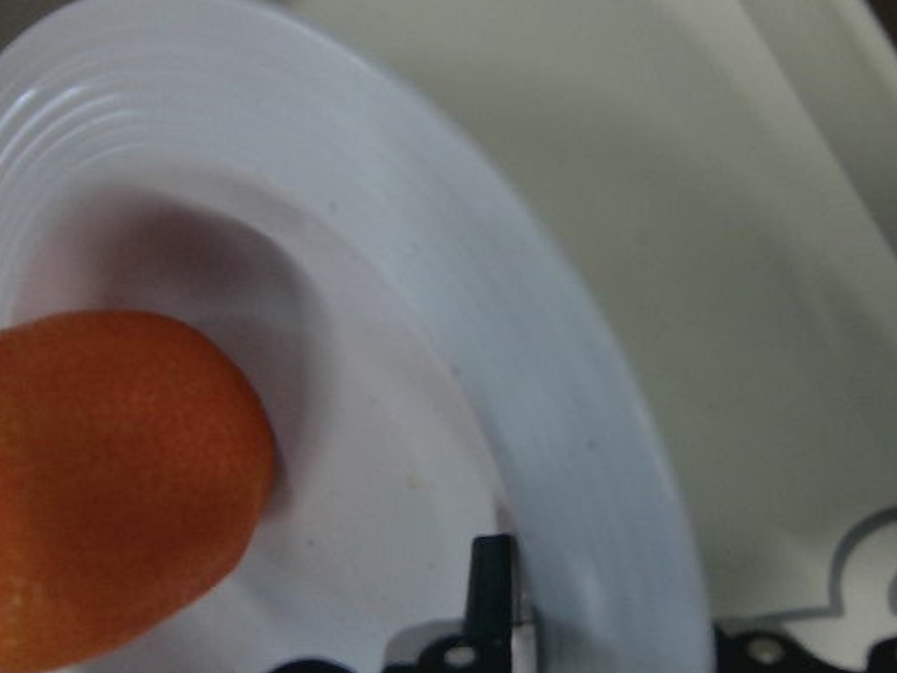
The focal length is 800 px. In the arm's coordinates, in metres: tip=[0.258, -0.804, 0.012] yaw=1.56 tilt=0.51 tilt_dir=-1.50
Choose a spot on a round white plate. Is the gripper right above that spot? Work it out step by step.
Round white plate: at (173, 150)
Where the gripper would land: (569, 577)
Error right in the picture ≈ -0.064 m
Error up in the picture ≈ 0.087 m
Picture right, in the arm's axes = (cos(yaw), sin(yaw)) = (cos(1.56), sin(1.56)) = (0.011, 1.000)
Picture up, in the arm's axes = (-sin(yaw), cos(yaw)) = (-1.000, 0.011)
Move = error right * picture right + error up * picture up = -0.064 * (0.011, 1.000) + 0.087 * (-1.000, 0.011) = (-0.088, -0.063) m
New position = tip + move = (0.258, -0.804) + (-0.088, -0.063) = (0.170, -0.867) m
Length of the move = sqrt((-0.088)^2 + (-0.063)^2) = 0.108 m
Lined up (within 0.02 m)? 0.108 >= 0.02, so no
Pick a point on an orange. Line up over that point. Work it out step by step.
Orange: at (111, 439)
Where the gripper would land: (569, 577)
Error right in the picture ≈ -0.076 m
Error up in the picture ≈ 0.032 m
Picture right, in the arm's axes = (cos(yaw), sin(yaw)) = (cos(1.56), sin(1.56)) = (0.011, 1.000)
Picture up, in the arm's axes = (-sin(yaw), cos(yaw)) = (-1.000, 0.011)
Move = error right * picture right + error up * picture up = -0.076 * (0.011, 1.000) + 0.032 * (-1.000, 0.011) = (-0.033, -0.076) m
New position = tip + move = (0.258, -0.804) + (-0.033, -0.076) = (0.225, -0.880) m
Length of the move = sqrt((-0.033)^2 + (-0.076)^2) = 0.083 m
Already lined up (within 0.02 m)? 0.083 >= 0.02, so no
